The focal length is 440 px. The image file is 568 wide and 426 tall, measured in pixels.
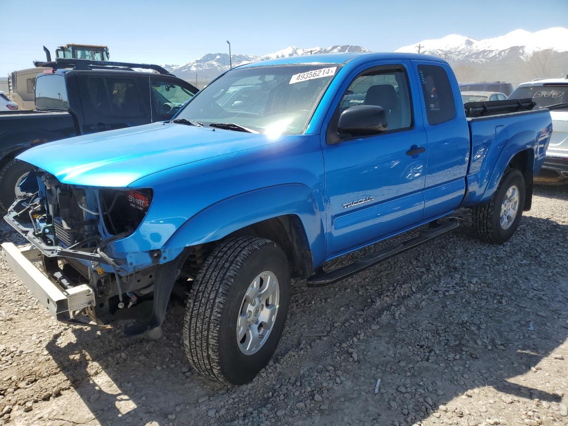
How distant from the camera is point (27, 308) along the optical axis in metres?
3.70

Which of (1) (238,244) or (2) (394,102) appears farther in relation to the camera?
(2) (394,102)

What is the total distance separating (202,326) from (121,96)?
483 centimetres

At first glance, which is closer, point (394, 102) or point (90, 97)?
point (394, 102)

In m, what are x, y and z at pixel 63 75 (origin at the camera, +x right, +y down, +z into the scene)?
(-3.03, -1.89, 6.01)

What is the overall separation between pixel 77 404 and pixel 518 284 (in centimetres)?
389

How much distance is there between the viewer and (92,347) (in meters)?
3.16

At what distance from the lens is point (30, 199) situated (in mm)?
3191

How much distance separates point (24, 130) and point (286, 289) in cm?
458

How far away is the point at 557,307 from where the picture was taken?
12.5 feet

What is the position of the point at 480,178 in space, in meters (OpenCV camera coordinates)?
(2.02, -0.36, 4.50)

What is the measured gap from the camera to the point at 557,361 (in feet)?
10.0

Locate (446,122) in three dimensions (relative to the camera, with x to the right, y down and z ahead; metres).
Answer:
(1.50, -0.84, 4.05)

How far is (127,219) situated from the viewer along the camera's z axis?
2.56m

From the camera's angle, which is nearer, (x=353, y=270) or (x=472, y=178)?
(x=353, y=270)

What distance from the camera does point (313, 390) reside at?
275 cm

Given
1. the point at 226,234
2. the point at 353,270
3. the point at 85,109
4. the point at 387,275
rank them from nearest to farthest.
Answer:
the point at 226,234 < the point at 353,270 < the point at 387,275 < the point at 85,109

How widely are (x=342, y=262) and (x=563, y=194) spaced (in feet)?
17.6

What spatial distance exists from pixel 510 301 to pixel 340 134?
88.7 inches

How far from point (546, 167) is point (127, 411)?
24.3 ft

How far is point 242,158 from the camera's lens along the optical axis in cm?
258

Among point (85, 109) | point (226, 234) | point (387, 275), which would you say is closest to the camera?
point (226, 234)

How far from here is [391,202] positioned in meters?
3.53
